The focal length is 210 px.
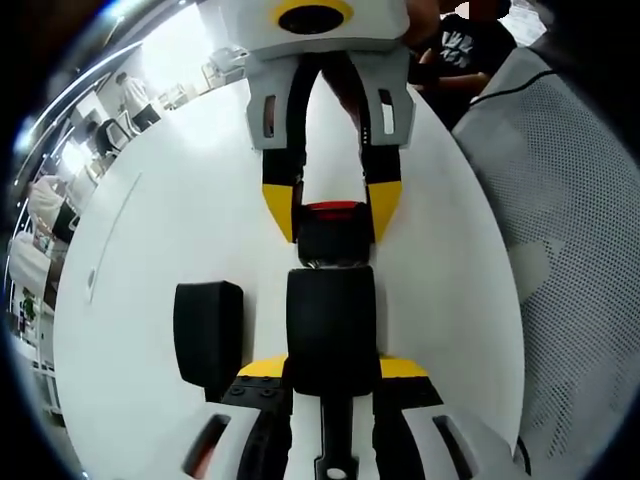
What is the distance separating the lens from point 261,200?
177 mm

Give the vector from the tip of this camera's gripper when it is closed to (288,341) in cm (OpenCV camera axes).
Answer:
(-2.4, -1.4, -1.5)

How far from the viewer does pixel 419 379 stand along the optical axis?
2.90 inches

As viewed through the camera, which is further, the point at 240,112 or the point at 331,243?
the point at 240,112

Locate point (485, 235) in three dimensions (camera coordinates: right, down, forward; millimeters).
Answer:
(129, -15, 140)

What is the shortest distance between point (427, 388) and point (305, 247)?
4.23 inches

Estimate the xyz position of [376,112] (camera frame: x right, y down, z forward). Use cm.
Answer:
(2.7, -8.1, 9.9)

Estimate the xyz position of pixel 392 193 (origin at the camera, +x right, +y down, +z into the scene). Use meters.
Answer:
(0.039, -0.038, 0.124)

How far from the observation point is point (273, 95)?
0.10 meters

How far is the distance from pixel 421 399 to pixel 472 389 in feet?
0.26

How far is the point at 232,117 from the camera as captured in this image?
273 mm

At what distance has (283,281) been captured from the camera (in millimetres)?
142

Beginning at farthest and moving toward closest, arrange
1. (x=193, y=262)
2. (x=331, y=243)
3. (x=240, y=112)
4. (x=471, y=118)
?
(x=240, y=112) → (x=471, y=118) → (x=193, y=262) → (x=331, y=243)

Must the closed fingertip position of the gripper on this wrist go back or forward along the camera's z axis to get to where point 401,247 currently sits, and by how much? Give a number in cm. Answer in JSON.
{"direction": "forward", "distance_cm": 2.9}

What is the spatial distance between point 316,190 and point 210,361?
15.2cm

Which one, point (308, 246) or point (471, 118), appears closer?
point (308, 246)

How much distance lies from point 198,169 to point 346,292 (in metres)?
0.24

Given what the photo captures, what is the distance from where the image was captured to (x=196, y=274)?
152 millimetres

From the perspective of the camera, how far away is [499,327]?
0.11 meters

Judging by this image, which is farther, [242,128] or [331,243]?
[242,128]

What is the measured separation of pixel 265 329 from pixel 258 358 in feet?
0.07

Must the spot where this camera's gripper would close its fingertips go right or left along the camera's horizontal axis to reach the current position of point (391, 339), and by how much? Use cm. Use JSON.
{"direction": "right", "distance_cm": 3.5}

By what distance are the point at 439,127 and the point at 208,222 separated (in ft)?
0.95

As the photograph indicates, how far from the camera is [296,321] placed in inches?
3.99

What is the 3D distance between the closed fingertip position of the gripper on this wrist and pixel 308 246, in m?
0.07

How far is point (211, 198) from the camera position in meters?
0.19

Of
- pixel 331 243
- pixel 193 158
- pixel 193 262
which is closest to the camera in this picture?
pixel 331 243
